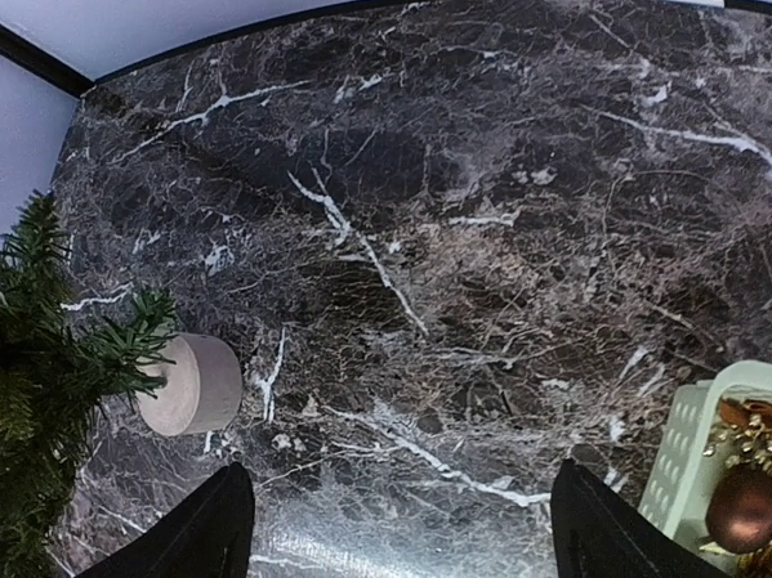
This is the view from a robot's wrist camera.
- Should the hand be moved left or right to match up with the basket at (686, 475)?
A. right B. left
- A
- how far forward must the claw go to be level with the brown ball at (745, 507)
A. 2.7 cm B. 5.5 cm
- A
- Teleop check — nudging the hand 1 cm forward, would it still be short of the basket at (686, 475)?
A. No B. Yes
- B
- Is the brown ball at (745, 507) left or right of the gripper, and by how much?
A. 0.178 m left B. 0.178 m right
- B
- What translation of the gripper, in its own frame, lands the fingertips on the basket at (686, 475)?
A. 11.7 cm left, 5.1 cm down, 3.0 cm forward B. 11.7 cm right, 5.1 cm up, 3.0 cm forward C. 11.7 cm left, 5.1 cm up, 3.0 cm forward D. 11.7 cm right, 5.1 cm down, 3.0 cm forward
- D
